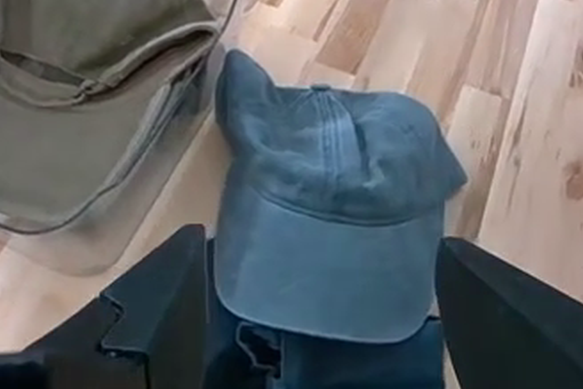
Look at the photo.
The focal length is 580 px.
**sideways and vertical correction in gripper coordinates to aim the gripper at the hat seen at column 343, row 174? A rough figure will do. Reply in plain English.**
Go 2 cm right and 8 cm down.

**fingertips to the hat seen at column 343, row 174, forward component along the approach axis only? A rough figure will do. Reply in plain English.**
The hat seen at column 343, row 174: 27 cm.

